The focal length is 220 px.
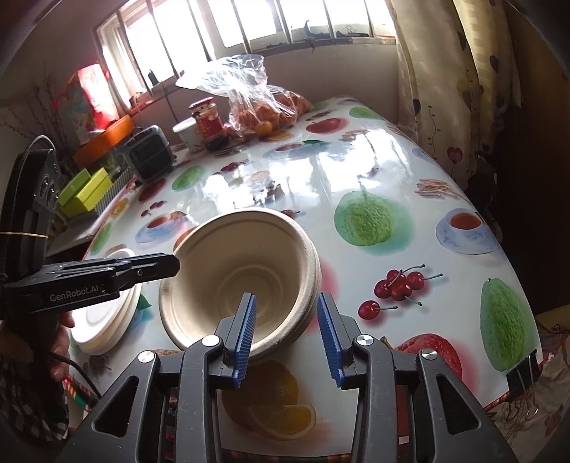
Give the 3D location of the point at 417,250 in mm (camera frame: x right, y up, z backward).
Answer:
(133, -8, -191)

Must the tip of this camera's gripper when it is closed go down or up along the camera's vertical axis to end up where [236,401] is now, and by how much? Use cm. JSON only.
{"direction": "down", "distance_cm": 9.5}

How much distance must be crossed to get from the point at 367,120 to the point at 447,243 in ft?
1.13

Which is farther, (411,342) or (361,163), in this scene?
(361,163)

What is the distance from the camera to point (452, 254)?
173 millimetres

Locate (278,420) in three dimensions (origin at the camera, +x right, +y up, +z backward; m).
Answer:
(-0.005, -0.137, -0.128)

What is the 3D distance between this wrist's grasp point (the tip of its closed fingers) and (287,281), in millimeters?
62

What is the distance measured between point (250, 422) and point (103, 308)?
286mm

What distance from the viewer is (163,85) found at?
1.897 ft

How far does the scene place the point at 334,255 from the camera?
219mm

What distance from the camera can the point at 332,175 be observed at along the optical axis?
309 mm

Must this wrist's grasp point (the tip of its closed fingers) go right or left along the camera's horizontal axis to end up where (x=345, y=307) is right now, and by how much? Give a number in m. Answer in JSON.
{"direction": "right", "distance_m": 0.052}

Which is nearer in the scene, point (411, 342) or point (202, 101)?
point (411, 342)

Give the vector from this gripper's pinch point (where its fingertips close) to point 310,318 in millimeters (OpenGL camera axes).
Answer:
(15, -12, -5)

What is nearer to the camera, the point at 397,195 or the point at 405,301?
the point at 405,301

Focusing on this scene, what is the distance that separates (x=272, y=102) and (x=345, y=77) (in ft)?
1.07

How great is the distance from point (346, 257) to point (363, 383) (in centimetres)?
15.6

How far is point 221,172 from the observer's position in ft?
1.32

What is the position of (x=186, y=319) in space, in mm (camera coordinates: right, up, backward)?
(-82, -64, -163)

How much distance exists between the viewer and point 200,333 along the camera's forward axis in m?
0.16

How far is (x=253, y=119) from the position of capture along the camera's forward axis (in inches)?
17.91

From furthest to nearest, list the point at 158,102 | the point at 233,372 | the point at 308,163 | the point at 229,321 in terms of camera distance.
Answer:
the point at 158,102, the point at 308,163, the point at 229,321, the point at 233,372

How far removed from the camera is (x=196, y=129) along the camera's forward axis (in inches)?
19.32

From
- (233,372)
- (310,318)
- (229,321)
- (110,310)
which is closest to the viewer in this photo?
(233,372)

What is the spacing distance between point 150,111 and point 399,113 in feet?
3.10

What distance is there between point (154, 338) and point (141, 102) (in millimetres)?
911

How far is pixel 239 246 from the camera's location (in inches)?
8.10
